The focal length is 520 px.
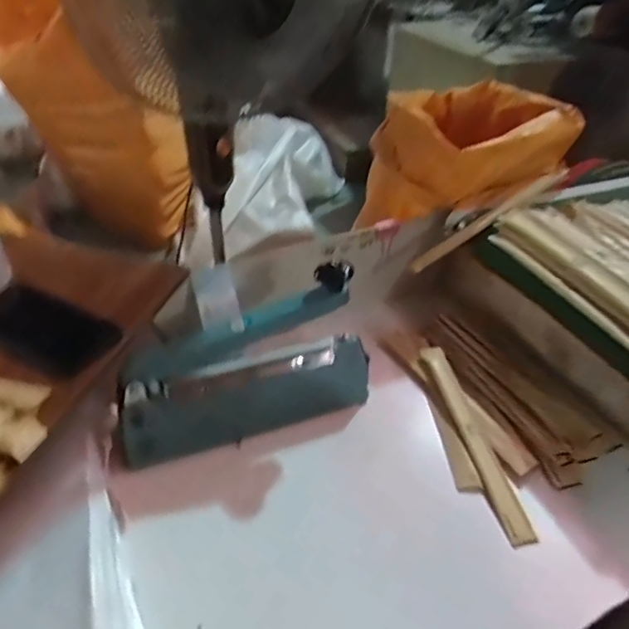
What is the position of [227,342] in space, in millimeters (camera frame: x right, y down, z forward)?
(-98, 31, 591)

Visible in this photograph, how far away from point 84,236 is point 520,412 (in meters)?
2.004

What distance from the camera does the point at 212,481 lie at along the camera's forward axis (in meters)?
0.593

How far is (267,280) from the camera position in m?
0.735

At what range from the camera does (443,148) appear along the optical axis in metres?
0.757

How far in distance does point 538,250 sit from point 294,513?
1.466 feet

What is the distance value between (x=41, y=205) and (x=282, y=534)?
1.982m

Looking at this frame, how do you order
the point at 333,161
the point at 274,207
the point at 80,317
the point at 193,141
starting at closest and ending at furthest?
the point at 80,317, the point at 193,141, the point at 274,207, the point at 333,161

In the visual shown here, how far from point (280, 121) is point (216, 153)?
1.583 m

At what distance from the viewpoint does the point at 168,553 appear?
563 mm

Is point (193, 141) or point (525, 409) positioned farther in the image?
point (193, 141)

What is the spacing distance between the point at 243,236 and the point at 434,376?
114.6 centimetres

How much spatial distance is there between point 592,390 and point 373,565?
0.355m

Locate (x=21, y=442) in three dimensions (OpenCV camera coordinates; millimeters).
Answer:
(-233, 102, 418)

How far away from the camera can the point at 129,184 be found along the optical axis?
182.3 cm

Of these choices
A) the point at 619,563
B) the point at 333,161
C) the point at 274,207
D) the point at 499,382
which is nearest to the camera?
the point at 619,563

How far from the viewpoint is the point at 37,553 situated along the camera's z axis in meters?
0.463

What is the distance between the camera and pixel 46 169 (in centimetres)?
209.0

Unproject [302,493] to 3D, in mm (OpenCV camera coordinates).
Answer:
(-14, 202, 591)

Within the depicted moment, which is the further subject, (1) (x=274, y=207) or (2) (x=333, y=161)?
(2) (x=333, y=161)

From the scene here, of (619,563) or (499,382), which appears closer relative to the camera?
(619,563)

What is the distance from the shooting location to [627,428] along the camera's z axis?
0.642 meters

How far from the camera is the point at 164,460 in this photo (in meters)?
0.606
